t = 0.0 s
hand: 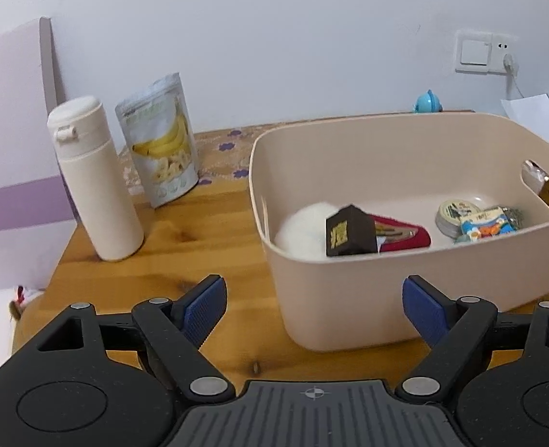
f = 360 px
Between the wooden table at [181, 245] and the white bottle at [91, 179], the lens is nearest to the white bottle.
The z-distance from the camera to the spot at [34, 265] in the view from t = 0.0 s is 666 millimeters.
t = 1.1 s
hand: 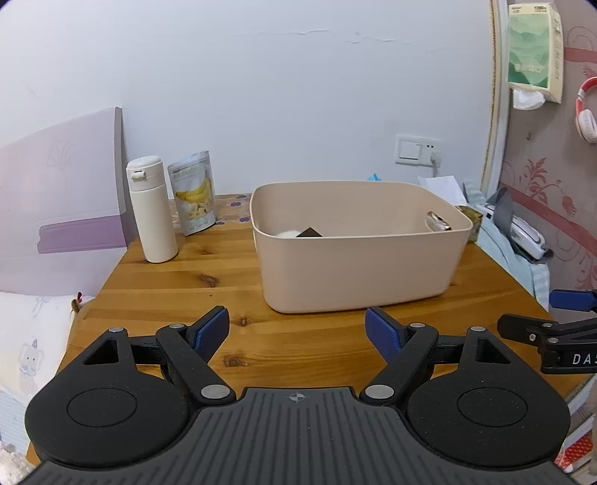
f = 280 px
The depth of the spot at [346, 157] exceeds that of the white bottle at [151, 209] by 361 millimeters.
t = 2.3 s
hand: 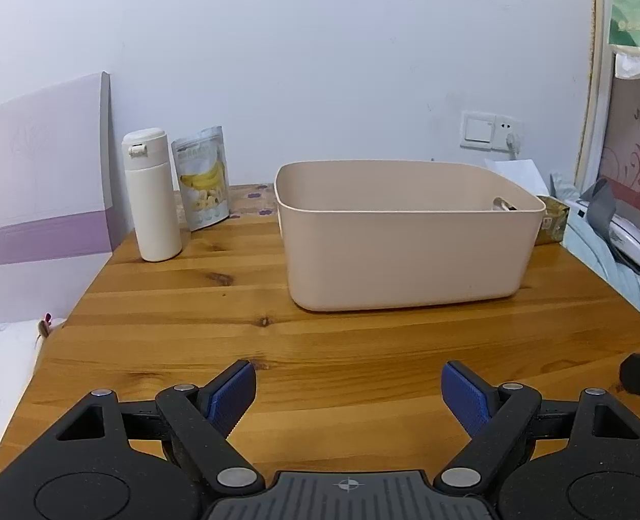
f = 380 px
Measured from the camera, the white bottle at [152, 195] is 468 millimeters away.
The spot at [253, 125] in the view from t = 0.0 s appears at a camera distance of 676 millimeters.
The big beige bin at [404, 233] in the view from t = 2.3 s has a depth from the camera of 342 millimeters.
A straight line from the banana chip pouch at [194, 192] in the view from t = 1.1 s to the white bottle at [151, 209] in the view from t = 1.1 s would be 141 millimeters long.
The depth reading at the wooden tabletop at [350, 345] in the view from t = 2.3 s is 358 millimeters.
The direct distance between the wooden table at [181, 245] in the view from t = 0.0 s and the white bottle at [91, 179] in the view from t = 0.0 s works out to 131 millimeters.
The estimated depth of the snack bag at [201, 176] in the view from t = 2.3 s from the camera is 591 millimeters.
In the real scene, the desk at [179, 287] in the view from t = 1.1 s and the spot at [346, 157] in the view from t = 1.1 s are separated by 584 millimeters, point to point.
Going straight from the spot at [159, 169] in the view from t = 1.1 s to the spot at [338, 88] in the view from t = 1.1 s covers 525 millimeters.
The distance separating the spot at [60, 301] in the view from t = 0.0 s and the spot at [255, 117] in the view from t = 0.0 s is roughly 480 millimeters.
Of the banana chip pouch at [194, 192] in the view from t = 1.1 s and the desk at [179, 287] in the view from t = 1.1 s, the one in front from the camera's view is the desk.
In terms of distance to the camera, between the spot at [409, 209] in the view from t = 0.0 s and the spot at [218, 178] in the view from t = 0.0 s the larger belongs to the spot at [218, 178] in the view from t = 0.0 s.
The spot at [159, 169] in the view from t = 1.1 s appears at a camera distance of 396 millimeters.
